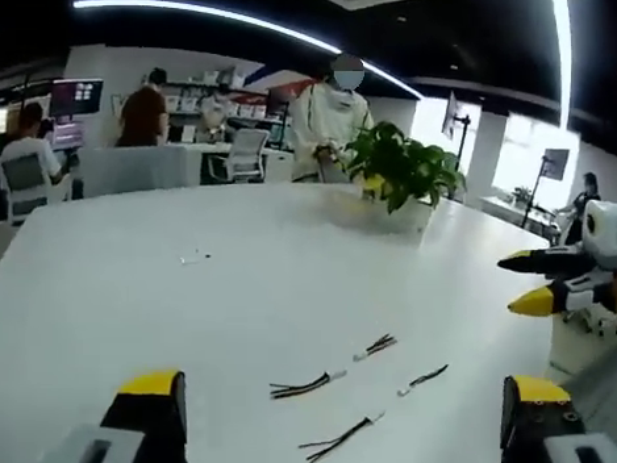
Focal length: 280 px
Q1. Which is farther away in this picture, point (138, 170) or point (525, 113)?
(a) point (138, 170)
(b) point (525, 113)
A1. b

Q2. Work out how far point (354, 313) is from the camera's viewpoint.
(a) 0.783 m
(b) 0.405 m
(c) 0.210 m
A2. b

Q3. For this image, determine the depth of point (408, 25).
(a) 6.102 m
(b) 4.240 m
(c) 2.947 m
A3. c

Q4. Okay, point (317, 197) versus point (488, 95): which one's closer to the camera?
(a) point (317, 197)
(b) point (488, 95)
A4. a

Q5. Along the viewing direction, how far away is point (513, 343)?
(a) 0.346 m
(b) 0.188 m
A5. a

